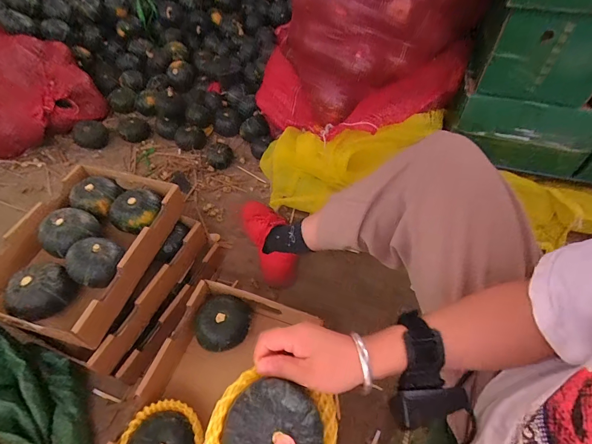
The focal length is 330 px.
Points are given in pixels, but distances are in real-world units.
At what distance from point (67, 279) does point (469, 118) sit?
82.6 cm

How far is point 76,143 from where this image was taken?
3.441ft

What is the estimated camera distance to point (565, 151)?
69.0 centimetres

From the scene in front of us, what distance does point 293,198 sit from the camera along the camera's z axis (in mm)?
817

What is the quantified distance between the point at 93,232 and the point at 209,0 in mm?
1339

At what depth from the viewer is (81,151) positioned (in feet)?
3.38

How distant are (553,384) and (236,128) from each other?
100.2 cm

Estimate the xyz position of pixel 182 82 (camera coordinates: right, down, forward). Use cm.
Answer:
(-40.8, -49.9, 118.0)

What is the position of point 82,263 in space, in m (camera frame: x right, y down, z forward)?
(-0.343, 0.068, 0.530)

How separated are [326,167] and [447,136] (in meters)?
0.32

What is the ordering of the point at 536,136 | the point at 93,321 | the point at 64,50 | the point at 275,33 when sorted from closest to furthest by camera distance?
1. the point at 93,321
2. the point at 536,136
3. the point at 64,50
4. the point at 275,33

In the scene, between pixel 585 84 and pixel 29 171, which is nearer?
pixel 585 84

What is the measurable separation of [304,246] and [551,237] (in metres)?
0.61

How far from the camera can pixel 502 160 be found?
76.4 centimetres

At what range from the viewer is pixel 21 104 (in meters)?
0.97

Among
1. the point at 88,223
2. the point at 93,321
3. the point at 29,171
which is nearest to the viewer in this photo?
the point at 93,321

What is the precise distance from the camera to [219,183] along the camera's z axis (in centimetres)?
94.3

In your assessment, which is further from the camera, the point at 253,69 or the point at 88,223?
the point at 253,69

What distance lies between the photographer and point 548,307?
296 mm

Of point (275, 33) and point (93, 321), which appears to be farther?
point (275, 33)

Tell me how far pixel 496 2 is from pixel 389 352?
623mm

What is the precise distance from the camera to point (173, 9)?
131.4cm

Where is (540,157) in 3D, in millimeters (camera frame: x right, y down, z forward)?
(535, -142, 718)
